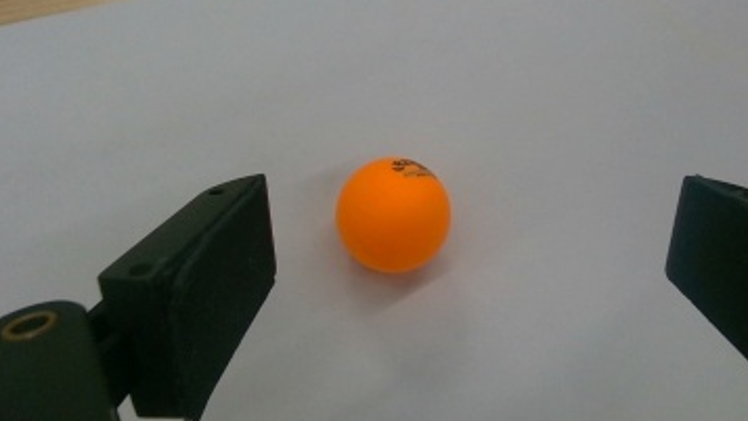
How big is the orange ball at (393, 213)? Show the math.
Real size ≈ 3.9 cm
Edge pixels: (393, 158), (393, 273)
Size in pixels = 273 - 158 = 115 px
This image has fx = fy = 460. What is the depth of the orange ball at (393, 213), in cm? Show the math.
Depth = focal length · real size / size in pixels = 460 · 3.9 / 115 = 15.6 cm
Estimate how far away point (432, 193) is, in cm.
15.1
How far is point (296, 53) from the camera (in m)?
0.217
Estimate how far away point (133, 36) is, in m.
0.202
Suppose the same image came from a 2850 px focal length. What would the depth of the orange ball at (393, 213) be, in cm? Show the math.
Depth = focal length · real size / size in pixels = 2850 · 3.9 / 115 = 96.7 cm
